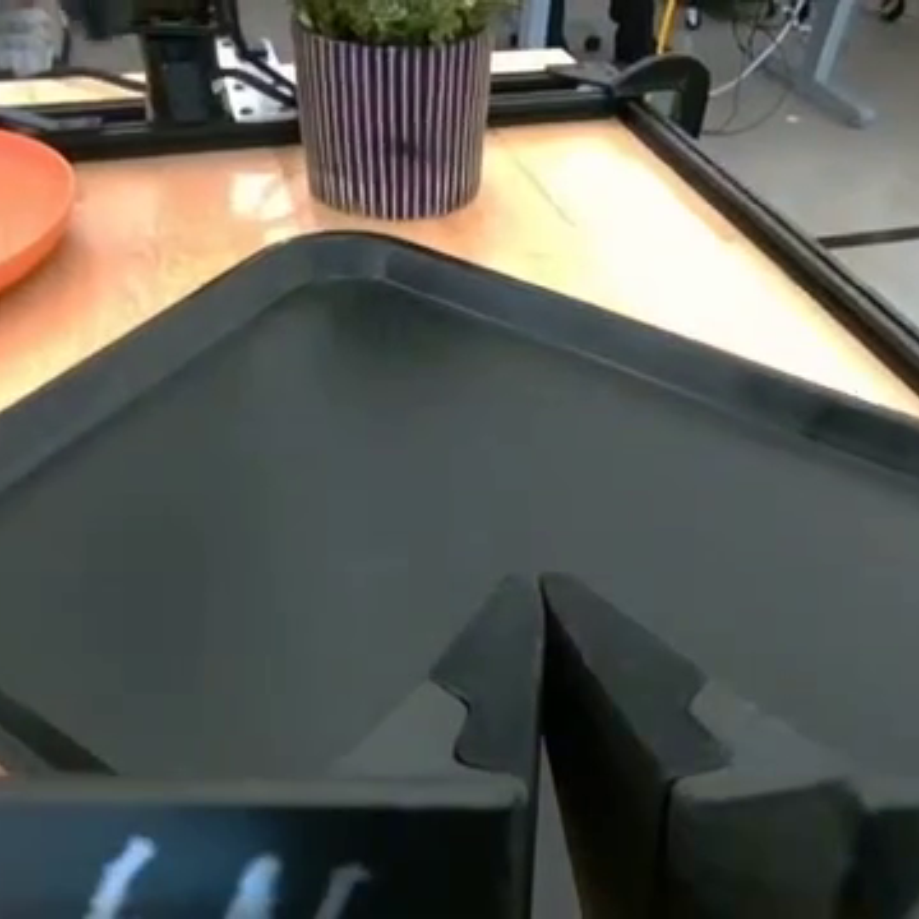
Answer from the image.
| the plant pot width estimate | 0.122 meters |
